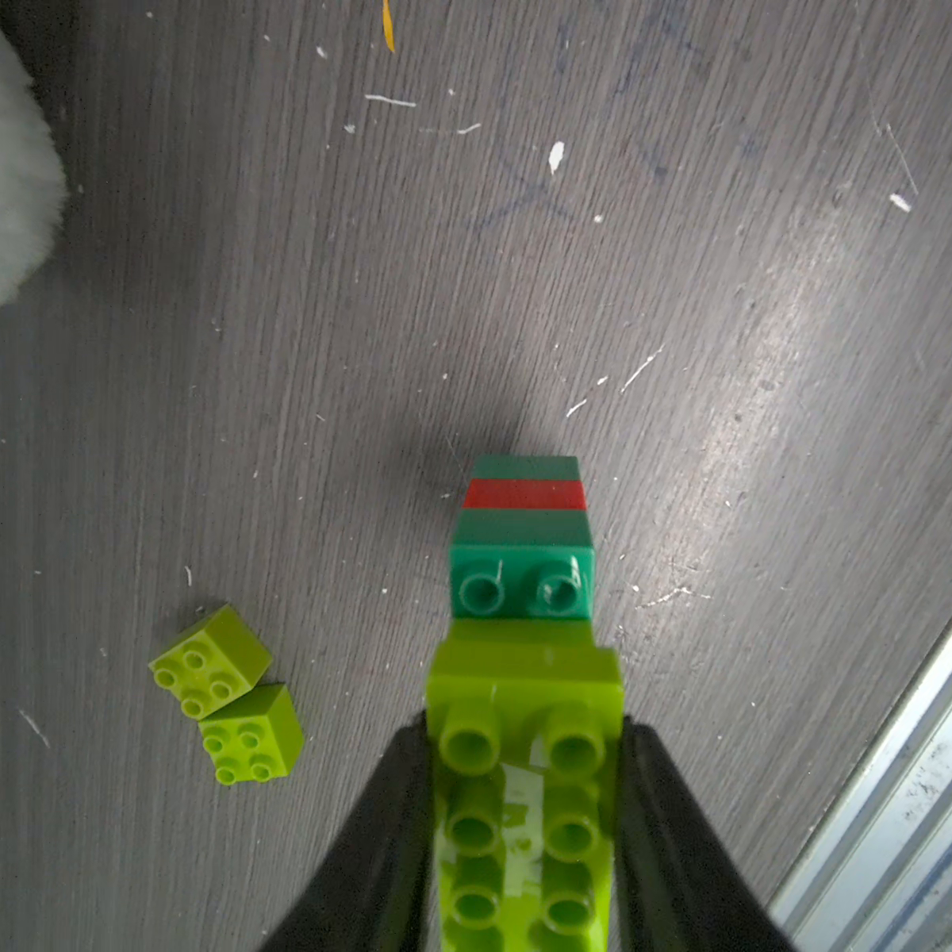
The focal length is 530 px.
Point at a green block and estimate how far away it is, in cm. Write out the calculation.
Location: (217, 659)
Opposite edges: (184, 633), (237, 697)
Apparent size = √((237 - 184)² + (697 - 633)²) = 83 px
Actual size ≈ 3.3 cm
Distance from the camera = focal length · actual size / apparent size = 530 · 3.3 / 83 = 21.1 cm
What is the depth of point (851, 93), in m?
0.169
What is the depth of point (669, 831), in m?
0.063
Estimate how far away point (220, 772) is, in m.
0.230
